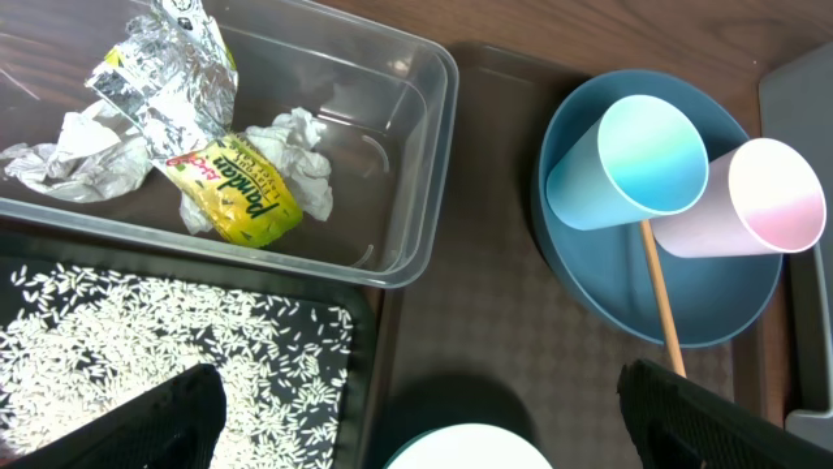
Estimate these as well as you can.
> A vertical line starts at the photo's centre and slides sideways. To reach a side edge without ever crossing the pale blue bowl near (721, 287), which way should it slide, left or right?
left
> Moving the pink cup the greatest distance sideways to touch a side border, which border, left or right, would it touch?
left
